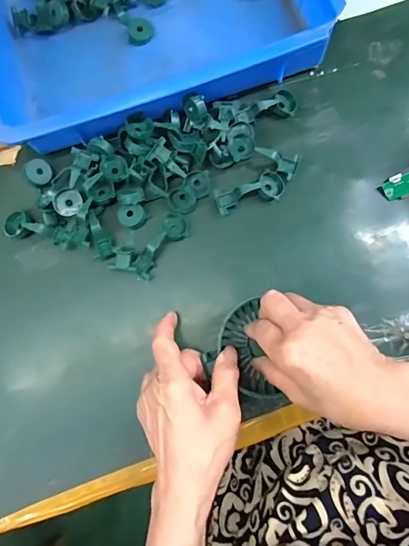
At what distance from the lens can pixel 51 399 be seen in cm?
42.9

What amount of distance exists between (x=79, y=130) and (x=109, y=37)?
0.453ft

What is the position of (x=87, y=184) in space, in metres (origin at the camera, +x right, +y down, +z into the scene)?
(-0.120, -0.092, 0.409)

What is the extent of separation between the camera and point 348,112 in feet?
1.43

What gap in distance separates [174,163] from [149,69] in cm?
12.9

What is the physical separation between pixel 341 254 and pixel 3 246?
0.36m

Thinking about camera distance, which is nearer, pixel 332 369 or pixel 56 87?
pixel 332 369

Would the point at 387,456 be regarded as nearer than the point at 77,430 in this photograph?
Yes

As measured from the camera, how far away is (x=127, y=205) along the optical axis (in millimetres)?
416

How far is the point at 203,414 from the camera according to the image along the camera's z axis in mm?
336

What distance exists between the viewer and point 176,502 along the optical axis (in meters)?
0.33

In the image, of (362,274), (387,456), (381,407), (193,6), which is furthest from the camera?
(193,6)

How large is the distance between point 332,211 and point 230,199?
4.27 inches

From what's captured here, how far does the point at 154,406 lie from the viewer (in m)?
0.34

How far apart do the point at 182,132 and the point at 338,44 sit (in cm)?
21.0

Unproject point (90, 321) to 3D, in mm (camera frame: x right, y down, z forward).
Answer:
(-117, 48, 431)

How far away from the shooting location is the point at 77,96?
0.44m

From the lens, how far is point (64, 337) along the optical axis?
435 millimetres

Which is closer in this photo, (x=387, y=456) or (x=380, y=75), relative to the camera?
(x=387, y=456)

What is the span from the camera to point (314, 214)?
418mm

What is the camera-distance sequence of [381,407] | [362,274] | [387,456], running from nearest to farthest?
1. [381,407]
2. [387,456]
3. [362,274]

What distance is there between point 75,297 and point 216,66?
29.2 cm

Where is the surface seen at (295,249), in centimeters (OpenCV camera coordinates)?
(9.5, -2.7, 42.0)
